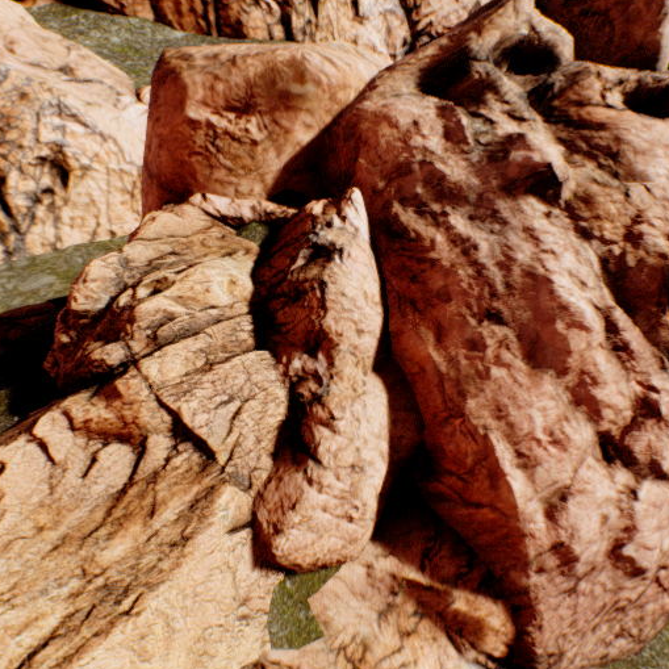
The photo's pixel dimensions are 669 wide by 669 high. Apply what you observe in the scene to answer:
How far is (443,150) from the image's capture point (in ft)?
21.1

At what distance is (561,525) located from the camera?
5072mm

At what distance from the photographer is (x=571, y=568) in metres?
5.17

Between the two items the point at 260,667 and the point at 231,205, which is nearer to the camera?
the point at 260,667

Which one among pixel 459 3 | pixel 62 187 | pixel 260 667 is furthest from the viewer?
pixel 459 3

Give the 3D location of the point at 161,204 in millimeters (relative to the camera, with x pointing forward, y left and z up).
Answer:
(7901, 3287, 2480)

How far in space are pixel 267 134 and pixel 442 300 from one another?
4287 millimetres

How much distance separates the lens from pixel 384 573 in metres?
5.69

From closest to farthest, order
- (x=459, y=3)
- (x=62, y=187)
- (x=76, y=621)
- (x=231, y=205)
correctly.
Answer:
(x=76, y=621) → (x=231, y=205) → (x=62, y=187) → (x=459, y=3)

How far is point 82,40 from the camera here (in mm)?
41530

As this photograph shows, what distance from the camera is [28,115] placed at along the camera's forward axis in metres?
17.4

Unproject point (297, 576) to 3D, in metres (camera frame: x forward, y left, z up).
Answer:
(5.68, 0.48, -3.18)

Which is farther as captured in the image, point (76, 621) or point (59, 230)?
point (59, 230)

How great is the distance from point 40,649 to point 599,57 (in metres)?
12.5

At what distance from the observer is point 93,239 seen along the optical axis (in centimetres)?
1993

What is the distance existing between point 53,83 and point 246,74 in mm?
18007

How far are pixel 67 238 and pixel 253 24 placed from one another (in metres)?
44.5

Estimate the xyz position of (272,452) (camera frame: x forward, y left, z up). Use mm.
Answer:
(5993, 868, -1653)

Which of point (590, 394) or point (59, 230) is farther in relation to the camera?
point (59, 230)

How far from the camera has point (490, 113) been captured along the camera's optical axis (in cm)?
659

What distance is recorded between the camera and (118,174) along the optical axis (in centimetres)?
1996

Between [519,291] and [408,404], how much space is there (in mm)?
2194

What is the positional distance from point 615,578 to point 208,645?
16.5 feet
